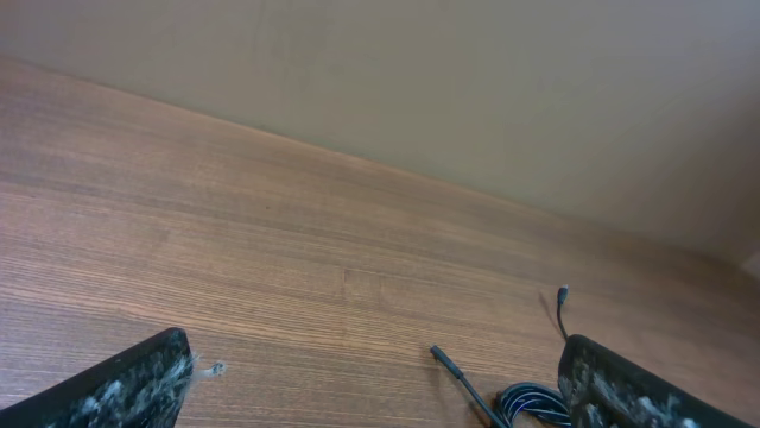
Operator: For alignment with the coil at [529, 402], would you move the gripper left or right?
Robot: Right
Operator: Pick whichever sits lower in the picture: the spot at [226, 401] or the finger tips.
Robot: The spot at [226, 401]
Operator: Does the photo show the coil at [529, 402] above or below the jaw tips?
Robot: Below
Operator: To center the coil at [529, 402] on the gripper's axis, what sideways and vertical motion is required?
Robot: Right 4.7 inches; down 7.9 inches
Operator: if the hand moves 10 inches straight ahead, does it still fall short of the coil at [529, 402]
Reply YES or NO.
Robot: NO
